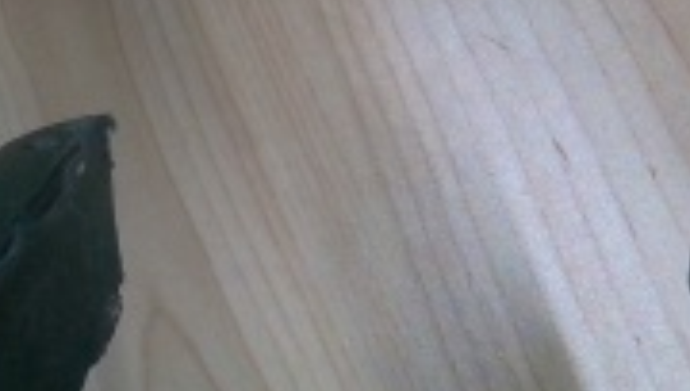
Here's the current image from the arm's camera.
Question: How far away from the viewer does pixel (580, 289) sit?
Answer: approx. 5.9 in

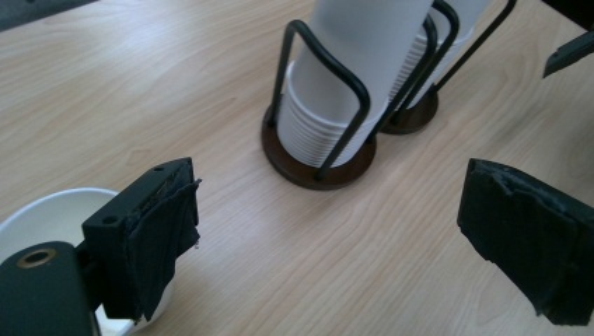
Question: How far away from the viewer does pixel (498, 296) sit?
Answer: approx. 9.7 in

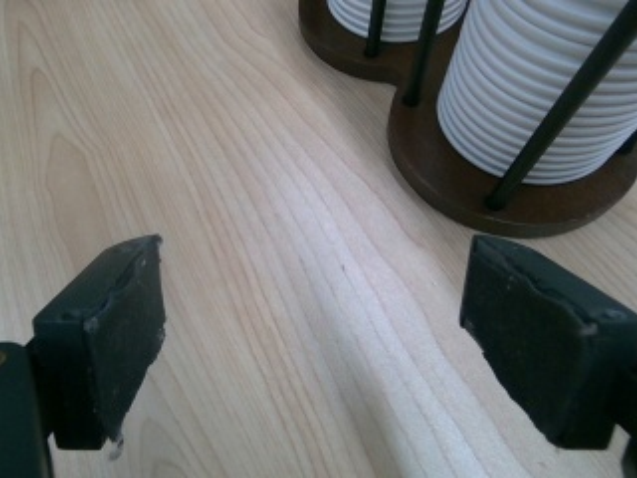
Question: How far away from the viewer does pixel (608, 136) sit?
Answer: approx. 6.6 in

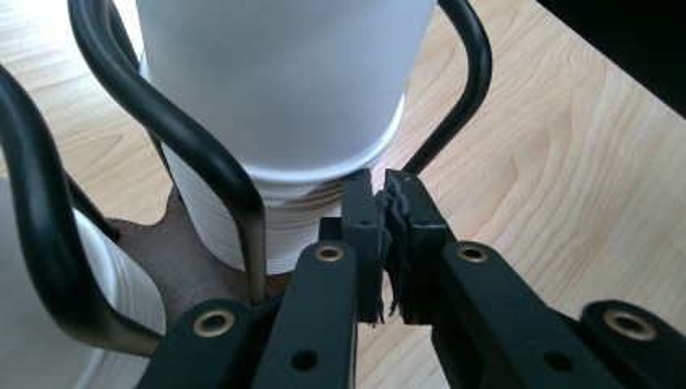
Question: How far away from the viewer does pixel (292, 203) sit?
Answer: approx. 3.8 in

